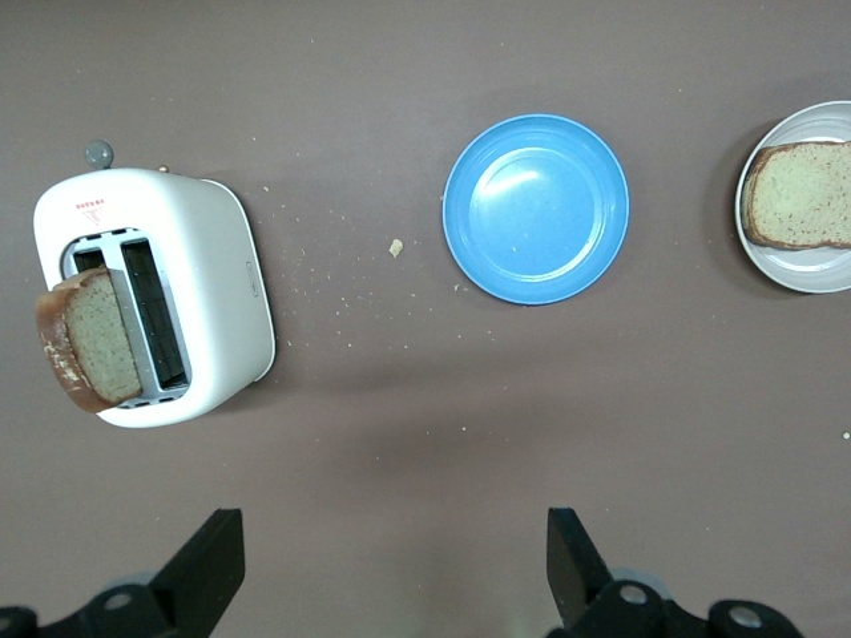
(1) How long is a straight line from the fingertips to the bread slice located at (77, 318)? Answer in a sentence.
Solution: From the fingertips, the distance to the bread slice located at (77, 318) comes to 0.339 m.
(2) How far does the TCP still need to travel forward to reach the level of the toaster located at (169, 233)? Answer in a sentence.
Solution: The along-axis distance from the fingertips to the toaster located at (169, 233) works out to 0.269 m.
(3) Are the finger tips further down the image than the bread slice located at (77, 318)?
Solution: Yes.
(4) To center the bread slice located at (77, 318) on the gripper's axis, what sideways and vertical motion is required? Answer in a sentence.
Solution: Aligning the claw with the bread slice located at (77, 318) in gripper coordinates takes 0.252 m left and 0.048 m up.
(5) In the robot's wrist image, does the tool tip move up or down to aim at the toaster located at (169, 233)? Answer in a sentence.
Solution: To aim directly at the toaster located at (169, 233), the end effector must shift, in its own camera frame, up.
